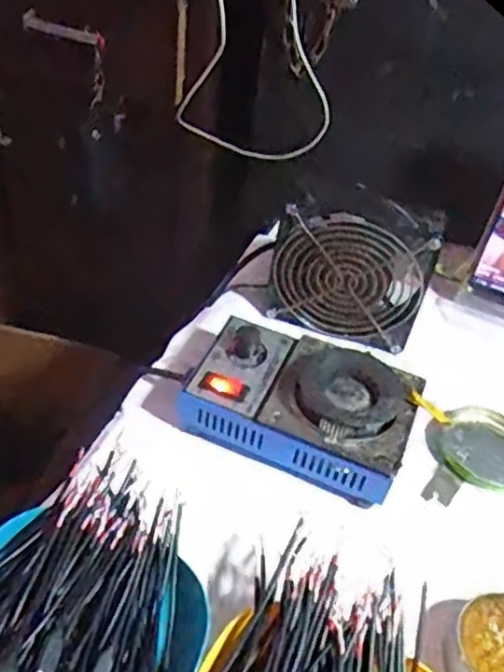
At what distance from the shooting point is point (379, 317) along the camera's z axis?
1.901ft

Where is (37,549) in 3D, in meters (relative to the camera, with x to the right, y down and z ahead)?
(-0.117, 0.116, 0.384)

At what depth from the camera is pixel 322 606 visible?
38.5cm

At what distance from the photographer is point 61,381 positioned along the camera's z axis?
92.4cm

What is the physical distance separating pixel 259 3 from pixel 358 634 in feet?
1.71

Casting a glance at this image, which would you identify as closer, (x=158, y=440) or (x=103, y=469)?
(x=103, y=469)

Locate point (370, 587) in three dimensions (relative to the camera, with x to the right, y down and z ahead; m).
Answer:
(0.064, 0.137, 0.399)

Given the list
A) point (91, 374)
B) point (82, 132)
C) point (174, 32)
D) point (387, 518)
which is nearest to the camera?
point (387, 518)

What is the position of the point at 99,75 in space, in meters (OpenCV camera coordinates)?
(-0.162, -0.278, 0.734)

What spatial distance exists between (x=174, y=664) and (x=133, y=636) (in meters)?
0.03

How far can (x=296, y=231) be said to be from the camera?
21.66 inches

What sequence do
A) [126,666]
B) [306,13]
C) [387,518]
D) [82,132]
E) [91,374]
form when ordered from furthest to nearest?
1. [91,374]
2. [82,132]
3. [306,13]
4. [387,518]
5. [126,666]

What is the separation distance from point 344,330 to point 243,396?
0.456ft

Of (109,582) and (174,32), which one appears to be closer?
(109,582)

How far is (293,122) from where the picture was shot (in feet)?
2.29

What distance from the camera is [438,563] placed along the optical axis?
0.47m

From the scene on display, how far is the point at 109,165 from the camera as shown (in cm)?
82.3

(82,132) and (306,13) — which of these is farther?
(82,132)

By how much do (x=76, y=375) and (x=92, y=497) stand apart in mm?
537

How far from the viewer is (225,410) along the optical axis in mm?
484

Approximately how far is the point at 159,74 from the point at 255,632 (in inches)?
22.77

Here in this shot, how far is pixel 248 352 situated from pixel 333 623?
0.20 meters

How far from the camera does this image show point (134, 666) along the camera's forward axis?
1.200 ft
